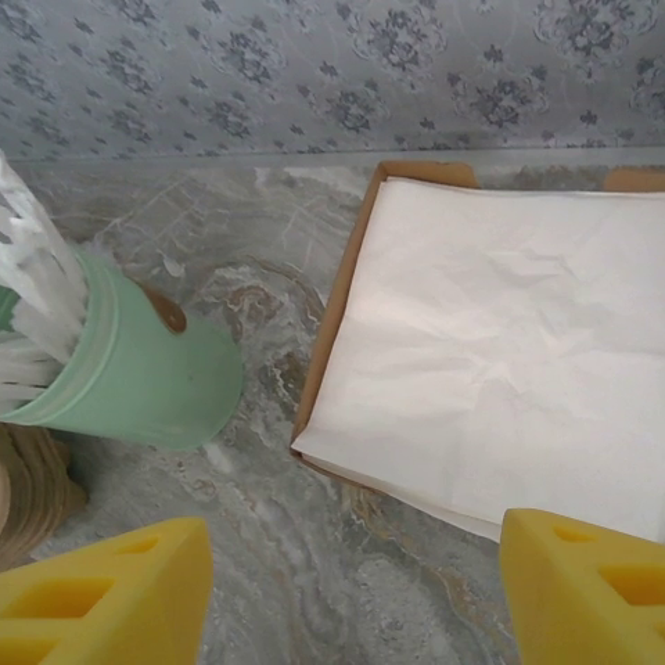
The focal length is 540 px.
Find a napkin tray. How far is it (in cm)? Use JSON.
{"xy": [527, 348], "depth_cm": 31.4}
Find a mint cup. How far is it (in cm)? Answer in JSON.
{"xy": [112, 366], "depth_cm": 30.3}
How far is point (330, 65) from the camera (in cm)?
38.1
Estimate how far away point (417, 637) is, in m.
0.325
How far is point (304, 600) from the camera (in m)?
0.355
